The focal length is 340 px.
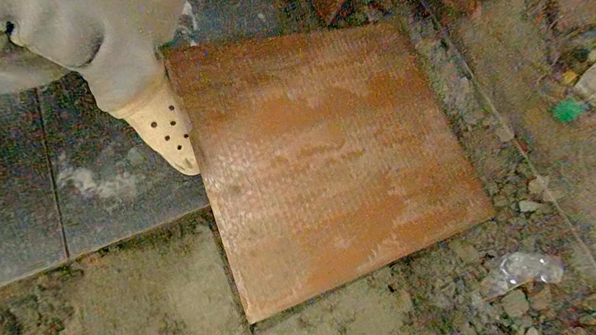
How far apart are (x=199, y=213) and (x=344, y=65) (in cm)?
32.8

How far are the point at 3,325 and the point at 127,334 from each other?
218mm

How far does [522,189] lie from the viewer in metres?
0.53

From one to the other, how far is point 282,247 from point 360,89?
280 millimetres

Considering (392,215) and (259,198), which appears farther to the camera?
(392,215)

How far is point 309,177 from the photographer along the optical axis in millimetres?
459

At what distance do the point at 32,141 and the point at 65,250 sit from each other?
0.18m

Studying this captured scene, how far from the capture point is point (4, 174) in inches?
19.23

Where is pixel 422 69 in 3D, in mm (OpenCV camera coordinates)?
(230, -182, 626)

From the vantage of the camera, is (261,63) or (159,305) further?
(261,63)

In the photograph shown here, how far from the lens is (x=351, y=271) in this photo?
432 mm

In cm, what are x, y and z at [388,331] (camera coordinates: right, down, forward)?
(11.6, 21.0, 42.6)

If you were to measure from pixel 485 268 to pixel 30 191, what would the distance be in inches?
26.72

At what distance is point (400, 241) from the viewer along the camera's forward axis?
18.29 inches

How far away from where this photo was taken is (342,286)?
0.44 m

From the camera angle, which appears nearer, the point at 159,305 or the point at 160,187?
the point at 159,305

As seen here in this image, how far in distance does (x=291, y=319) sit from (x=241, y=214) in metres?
0.15

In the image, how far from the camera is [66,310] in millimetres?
431

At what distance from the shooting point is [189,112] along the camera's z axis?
0.45 meters

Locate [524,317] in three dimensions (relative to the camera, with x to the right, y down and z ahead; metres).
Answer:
(0.323, 0.214, 0.477)

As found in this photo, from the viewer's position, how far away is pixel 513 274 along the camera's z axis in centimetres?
48.8
